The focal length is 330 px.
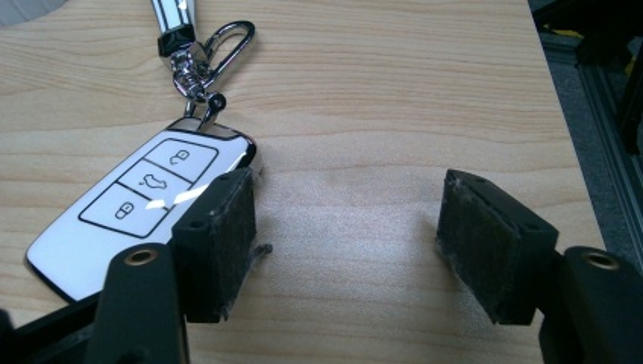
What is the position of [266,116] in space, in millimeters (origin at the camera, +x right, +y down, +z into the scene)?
(-22, -26, 132)

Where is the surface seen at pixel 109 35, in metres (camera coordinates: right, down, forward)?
(-0.100, -0.069, 0.155)

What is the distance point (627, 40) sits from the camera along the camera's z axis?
3.351 ft

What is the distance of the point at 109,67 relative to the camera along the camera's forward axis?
144 mm

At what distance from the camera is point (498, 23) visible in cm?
16.2

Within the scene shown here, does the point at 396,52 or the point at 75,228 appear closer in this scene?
the point at 75,228

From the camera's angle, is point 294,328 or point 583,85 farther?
point 583,85

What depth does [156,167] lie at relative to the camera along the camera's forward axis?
0.102 m

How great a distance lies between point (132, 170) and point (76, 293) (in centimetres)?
3.7

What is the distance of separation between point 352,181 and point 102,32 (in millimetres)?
141

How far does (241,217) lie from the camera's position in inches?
3.17

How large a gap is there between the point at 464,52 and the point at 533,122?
4.5 centimetres

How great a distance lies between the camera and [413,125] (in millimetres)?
131

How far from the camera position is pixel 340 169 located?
12.0 centimetres

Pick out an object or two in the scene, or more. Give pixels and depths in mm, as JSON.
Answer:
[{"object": "key fob", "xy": [140, 205], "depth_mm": 95}, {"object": "metal swivel clip", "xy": [205, 64], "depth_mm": 140}]

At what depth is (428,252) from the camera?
10.6 centimetres

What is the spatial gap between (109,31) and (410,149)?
15.1cm

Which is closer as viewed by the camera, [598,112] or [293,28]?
[293,28]
